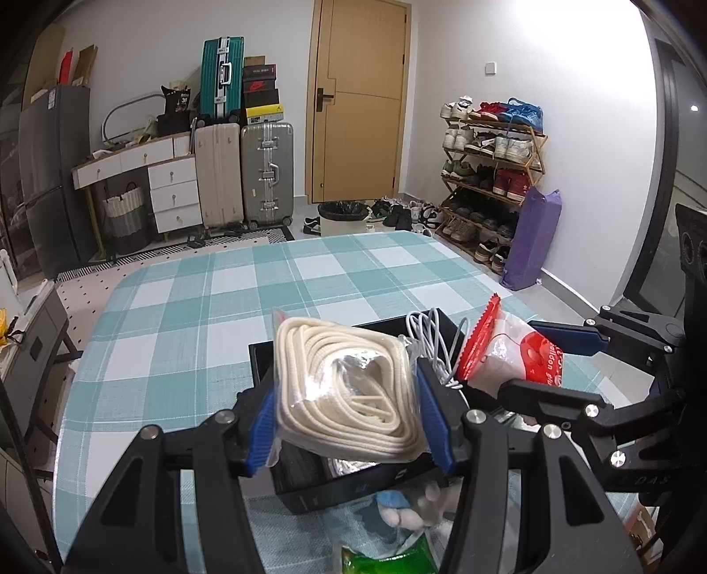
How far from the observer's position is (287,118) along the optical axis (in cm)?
181.2

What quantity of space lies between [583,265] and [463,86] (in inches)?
59.24

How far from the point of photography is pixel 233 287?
1.295 ft

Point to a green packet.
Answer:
[389, 559]

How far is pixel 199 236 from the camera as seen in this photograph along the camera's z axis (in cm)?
159.0

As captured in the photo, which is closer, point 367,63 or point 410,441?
point 410,441

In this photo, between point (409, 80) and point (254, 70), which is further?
point (409, 80)

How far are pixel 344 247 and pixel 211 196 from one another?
145.1 cm

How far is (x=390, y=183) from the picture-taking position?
98.34 inches

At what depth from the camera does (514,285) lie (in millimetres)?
1287

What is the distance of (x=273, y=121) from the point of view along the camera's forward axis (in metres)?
1.49

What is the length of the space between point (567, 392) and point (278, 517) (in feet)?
0.66

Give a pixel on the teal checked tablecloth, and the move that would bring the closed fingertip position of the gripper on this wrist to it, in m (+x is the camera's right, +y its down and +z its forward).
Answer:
[221,309], offset (-0.181, -0.013, 0.216)

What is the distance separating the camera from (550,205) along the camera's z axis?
1.03 m

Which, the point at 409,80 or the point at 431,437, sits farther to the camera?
the point at 409,80

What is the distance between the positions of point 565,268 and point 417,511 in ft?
5.19

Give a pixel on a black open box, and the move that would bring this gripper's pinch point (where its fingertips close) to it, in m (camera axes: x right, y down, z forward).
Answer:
[309, 490], offset (-0.022, 0.070, -0.015)

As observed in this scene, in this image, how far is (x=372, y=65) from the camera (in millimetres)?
1742

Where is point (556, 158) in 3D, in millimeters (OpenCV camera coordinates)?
(1122, -748, 1037)

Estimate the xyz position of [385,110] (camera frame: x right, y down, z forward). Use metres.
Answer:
(0.306, -1.669, 2.041)
